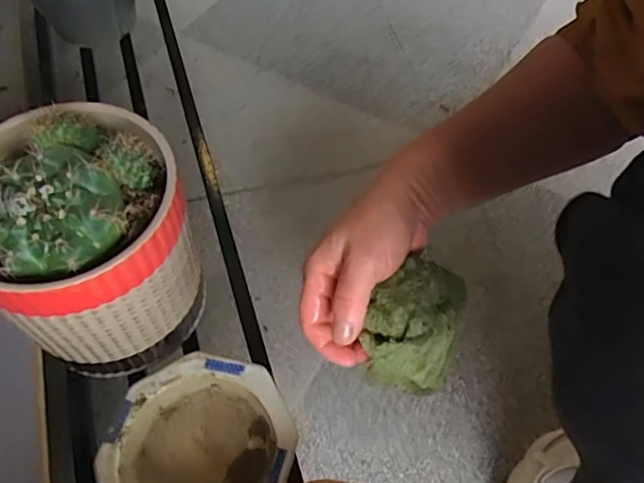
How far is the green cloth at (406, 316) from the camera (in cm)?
34.1
